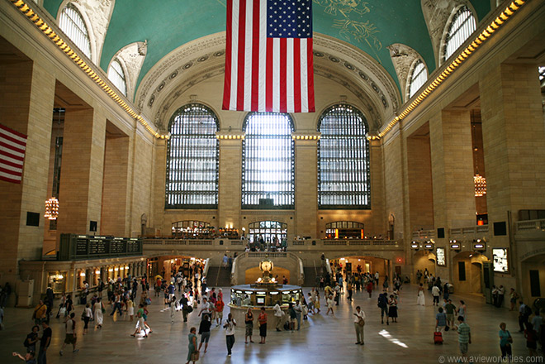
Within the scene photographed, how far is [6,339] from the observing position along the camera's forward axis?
1268cm

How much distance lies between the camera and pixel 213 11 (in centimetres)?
3153

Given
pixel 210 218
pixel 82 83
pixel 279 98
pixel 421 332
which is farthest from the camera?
pixel 210 218

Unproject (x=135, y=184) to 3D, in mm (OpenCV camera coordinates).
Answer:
(-11470, 173, 35281)

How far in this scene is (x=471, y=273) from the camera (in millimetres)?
25672

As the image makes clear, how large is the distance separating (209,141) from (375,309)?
28.4 m

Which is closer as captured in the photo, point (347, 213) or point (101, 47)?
point (101, 47)

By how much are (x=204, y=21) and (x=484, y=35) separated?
2027cm

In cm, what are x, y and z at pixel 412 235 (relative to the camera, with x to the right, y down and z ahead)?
(1102, 419, 3309)

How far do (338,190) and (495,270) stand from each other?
23.3 metres

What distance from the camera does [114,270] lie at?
25312mm

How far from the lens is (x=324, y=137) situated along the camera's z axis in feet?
143

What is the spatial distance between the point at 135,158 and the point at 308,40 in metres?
21.7

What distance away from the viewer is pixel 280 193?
42.6 metres

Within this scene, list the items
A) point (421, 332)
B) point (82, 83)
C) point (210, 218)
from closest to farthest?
point (421, 332)
point (82, 83)
point (210, 218)

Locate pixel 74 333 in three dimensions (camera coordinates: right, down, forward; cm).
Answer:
(-541, 415, 1151)

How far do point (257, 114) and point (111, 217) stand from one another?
716 inches

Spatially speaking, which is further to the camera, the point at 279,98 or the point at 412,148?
the point at 412,148

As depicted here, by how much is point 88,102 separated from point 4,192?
9037 millimetres

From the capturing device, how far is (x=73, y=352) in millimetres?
11391

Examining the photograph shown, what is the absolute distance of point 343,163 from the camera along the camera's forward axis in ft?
142

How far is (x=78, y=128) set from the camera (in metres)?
27.0
